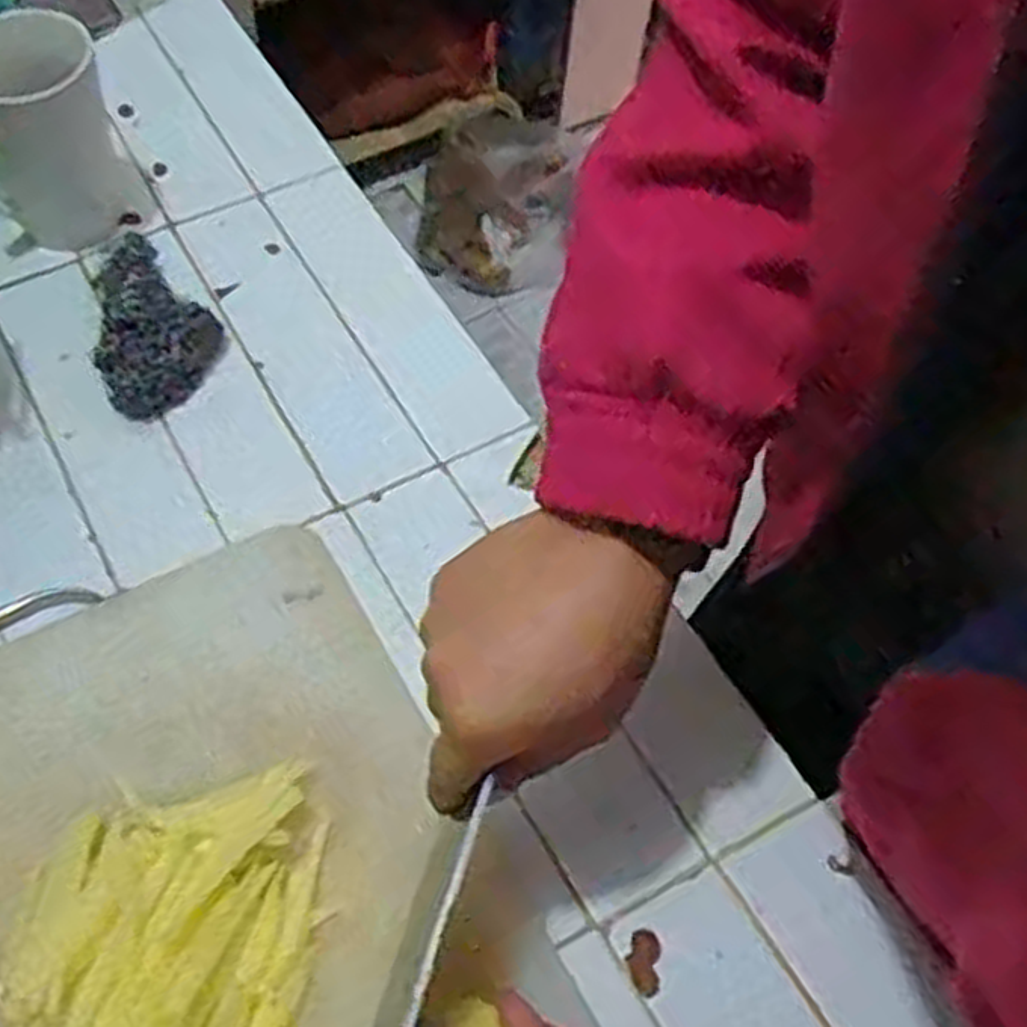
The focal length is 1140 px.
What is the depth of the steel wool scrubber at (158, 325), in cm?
65.9
